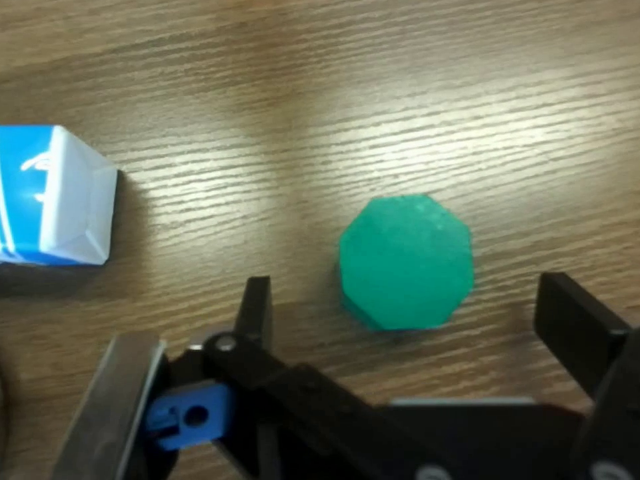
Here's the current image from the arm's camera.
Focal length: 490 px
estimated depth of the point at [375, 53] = 0.194 m
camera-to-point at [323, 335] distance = 0.173 m
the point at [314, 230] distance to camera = 0.181 m
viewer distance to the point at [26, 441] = 0.170 m
